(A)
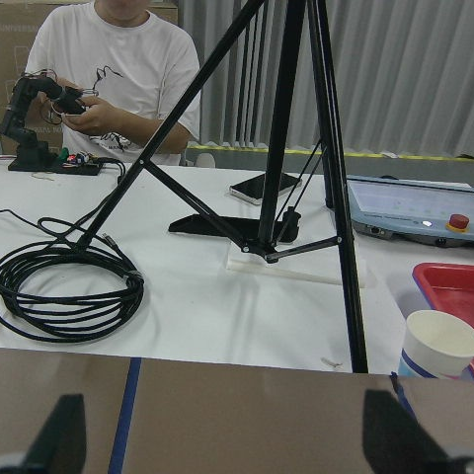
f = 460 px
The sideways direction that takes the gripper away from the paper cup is left.
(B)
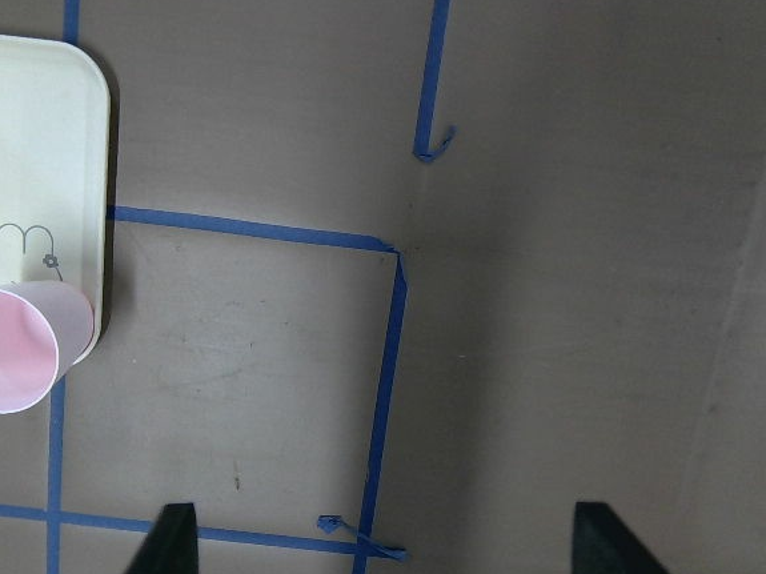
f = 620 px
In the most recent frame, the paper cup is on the left.
